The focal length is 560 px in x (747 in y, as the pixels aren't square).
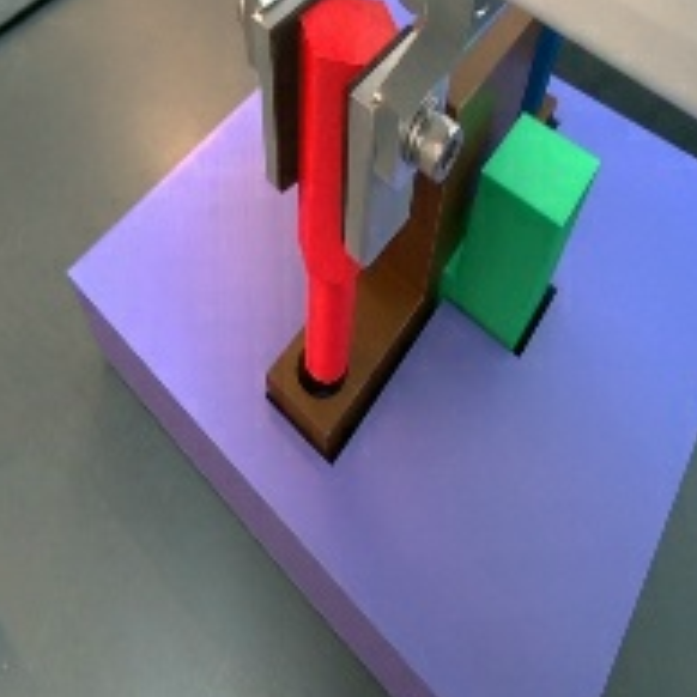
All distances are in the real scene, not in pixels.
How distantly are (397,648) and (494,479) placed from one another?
0.186 feet

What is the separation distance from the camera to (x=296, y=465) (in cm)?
20.3

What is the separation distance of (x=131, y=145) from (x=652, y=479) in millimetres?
307

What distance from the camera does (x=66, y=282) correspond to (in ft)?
0.97

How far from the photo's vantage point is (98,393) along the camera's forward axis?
268 millimetres

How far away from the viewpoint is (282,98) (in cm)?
13.3

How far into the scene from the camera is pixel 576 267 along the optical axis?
0.808 ft

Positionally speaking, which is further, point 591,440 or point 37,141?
point 37,141

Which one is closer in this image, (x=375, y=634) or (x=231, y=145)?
(x=375, y=634)

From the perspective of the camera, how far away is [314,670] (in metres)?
0.23

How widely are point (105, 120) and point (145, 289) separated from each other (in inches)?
6.52

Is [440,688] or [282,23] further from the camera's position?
[440,688]

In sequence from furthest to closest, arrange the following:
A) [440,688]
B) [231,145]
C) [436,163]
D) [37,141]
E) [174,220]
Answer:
[37,141] → [231,145] → [174,220] → [440,688] → [436,163]

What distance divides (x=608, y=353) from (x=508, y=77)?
94mm

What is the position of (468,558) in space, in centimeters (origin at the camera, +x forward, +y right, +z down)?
(19.3, 4.0, 5.2)

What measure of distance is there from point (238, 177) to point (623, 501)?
0.19 metres

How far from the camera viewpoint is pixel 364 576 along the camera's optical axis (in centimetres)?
18.9

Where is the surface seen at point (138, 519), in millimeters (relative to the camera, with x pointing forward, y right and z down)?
(245, -94, 57)

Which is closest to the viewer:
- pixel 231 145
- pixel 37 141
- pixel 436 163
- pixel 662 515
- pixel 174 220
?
pixel 436 163

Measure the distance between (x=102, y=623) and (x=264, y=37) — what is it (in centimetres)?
19.2

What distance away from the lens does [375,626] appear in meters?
0.18

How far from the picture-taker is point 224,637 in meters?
0.23

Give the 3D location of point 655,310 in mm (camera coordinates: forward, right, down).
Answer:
(239, 125, -12)
